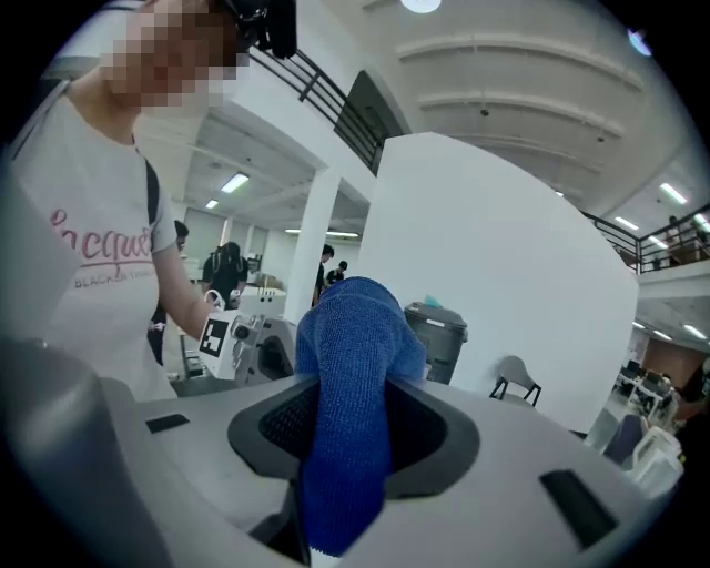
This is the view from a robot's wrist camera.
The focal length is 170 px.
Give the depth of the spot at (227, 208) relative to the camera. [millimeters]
3885 millimeters.
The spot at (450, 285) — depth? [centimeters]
177 centimeters.
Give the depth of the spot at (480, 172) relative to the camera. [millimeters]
1528 millimeters.
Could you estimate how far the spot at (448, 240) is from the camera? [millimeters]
1786 millimeters.
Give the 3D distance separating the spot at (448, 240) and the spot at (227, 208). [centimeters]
554 centimeters.
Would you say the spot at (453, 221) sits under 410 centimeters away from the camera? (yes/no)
Yes.
